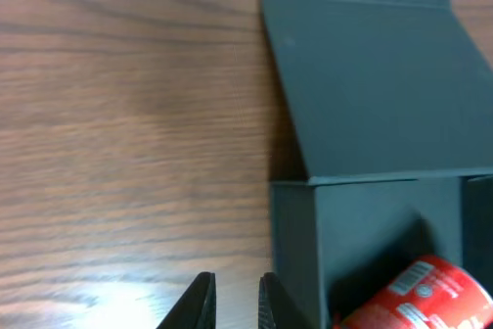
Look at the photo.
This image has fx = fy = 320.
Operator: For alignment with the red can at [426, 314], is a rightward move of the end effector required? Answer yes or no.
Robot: yes
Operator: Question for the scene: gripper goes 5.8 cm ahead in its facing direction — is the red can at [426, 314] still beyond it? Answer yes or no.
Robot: yes
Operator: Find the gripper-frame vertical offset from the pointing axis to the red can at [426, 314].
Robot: 12.3 cm down
